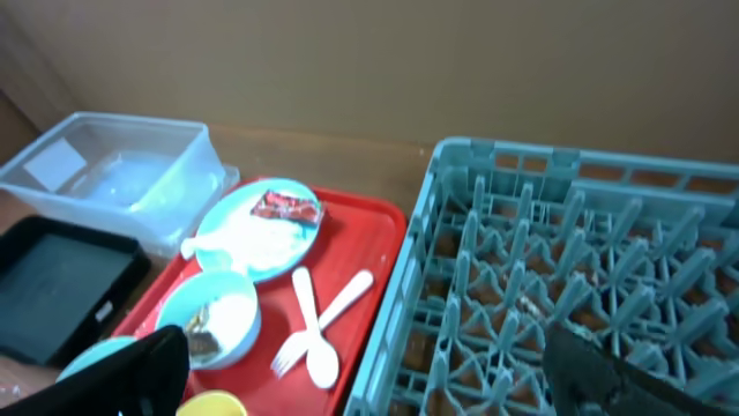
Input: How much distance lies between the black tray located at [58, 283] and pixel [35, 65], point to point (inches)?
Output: 21.8
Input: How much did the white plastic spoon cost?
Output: The photo can't tell.
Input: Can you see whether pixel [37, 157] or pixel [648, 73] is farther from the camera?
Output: pixel [37, 157]
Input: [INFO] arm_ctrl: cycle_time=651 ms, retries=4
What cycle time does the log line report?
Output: 651 ms
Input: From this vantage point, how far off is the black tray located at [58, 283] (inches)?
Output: 21.6
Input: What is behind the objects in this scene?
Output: A plain brownish wall or panel stands behind them.
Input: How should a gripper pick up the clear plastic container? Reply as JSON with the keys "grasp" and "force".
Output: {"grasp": "pinch one side wall at the rim", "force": "gentle"}
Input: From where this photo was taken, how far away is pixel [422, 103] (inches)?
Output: 22.2
